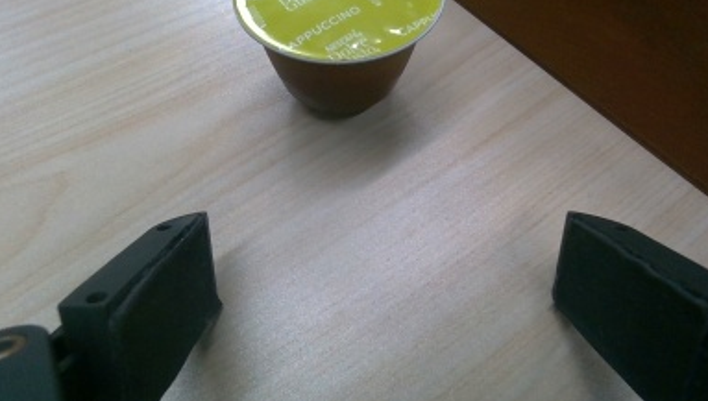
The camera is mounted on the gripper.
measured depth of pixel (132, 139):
0.125 m
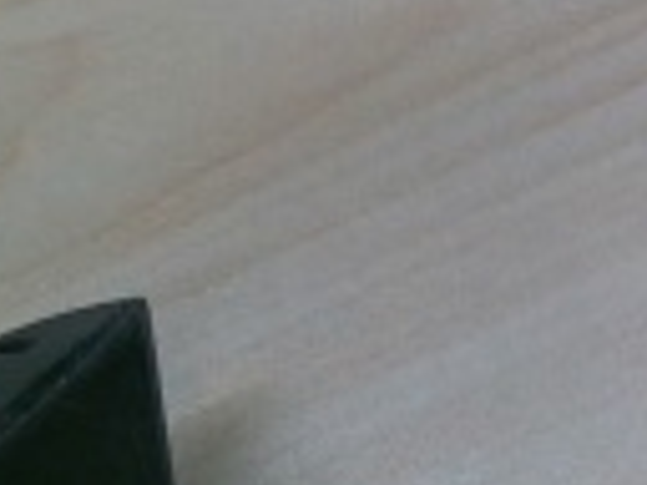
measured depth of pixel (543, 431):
0.101 m
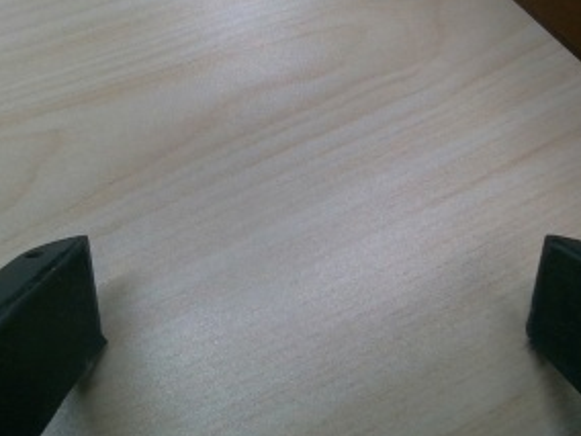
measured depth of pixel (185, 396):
0.091 m
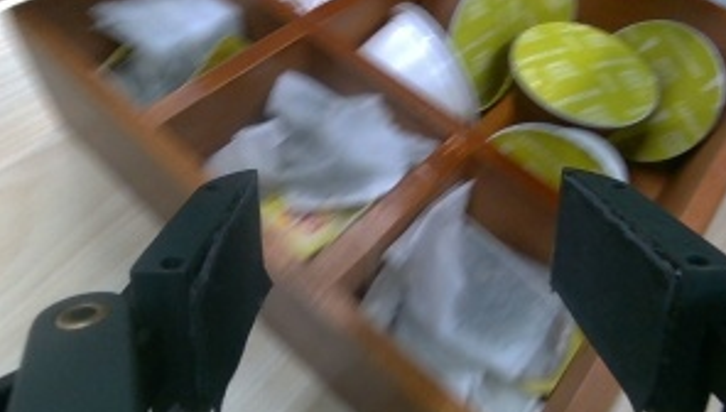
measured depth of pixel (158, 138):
0.137 m
